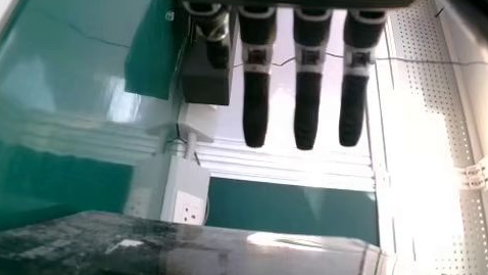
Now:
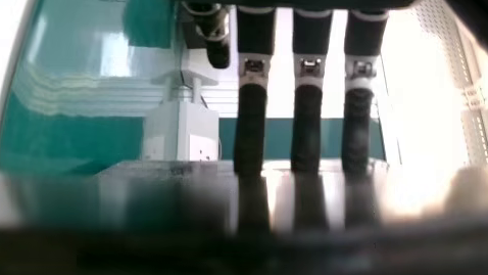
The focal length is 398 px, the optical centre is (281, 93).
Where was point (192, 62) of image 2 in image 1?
[189, 117]
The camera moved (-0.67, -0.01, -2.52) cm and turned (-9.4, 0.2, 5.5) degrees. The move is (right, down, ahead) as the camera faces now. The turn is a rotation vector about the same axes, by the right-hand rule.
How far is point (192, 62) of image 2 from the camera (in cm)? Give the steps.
In image 1: (189, 117)
Lens distortion: small
Corrected for the turn = (189, 117) rotated by (9.4, -0.2, -5.5) degrees = (187, 60)
Disparity in x = 187 - 192 = -5 px, too small to triangulate
Depth by eye ~ 82.3 cm
